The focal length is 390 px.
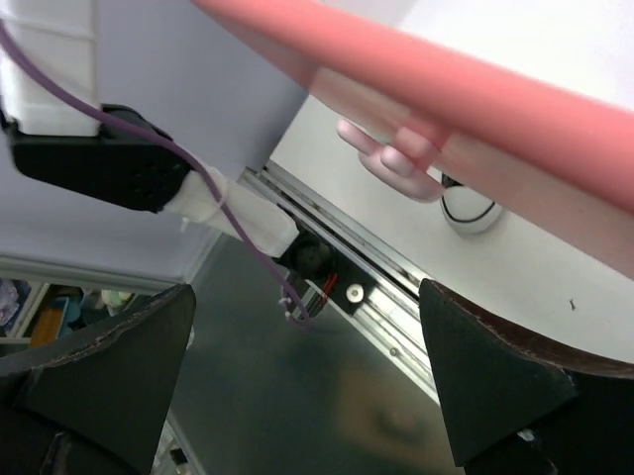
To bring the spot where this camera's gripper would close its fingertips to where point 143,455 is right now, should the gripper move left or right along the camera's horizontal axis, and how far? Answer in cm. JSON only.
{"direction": "left", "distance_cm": 4.3}

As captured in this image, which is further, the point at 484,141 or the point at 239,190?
the point at 239,190

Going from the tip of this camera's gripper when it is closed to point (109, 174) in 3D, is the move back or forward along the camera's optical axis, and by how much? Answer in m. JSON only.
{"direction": "forward", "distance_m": 0.155}

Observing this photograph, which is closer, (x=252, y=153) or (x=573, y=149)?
(x=573, y=149)

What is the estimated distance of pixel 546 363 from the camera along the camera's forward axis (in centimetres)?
7.0

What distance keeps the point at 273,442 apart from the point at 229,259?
1.148 ft

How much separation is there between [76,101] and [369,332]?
472 millimetres

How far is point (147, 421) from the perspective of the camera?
109mm

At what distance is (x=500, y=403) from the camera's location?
8.2 cm

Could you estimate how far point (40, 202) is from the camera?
0.613 m

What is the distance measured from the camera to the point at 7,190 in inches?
22.68

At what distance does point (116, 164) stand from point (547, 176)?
0.295m

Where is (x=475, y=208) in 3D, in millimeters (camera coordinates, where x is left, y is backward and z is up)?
(-208, -518, 43)

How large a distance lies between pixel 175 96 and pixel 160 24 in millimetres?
111

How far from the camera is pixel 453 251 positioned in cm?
55.8

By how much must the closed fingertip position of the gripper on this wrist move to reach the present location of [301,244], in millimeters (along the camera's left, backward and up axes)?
(19, -396, 13)

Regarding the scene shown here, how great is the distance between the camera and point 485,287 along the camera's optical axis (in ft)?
1.718

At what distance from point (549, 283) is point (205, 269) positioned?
2.069ft

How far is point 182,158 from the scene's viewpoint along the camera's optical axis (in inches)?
13.22

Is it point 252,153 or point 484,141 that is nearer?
point 484,141

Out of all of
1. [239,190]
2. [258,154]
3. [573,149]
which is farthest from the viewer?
[258,154]

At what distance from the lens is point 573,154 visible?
0.104 metres

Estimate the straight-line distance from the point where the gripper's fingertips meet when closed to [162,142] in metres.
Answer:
0.230

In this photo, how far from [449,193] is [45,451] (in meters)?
0.532

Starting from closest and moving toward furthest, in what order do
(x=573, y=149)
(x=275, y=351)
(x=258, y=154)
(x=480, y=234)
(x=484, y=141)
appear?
1. (x=573, y=149)
2. (x=484, y=141)
3. (x=480, y=234)
4. (x=275, y=351)
5. (x=258, y=154)

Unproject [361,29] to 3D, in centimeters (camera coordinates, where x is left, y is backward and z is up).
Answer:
(-1.6, -14.6, 7.9)

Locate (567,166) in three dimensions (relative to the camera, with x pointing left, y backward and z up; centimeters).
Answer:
(-6.8, -10.7, 2.0)
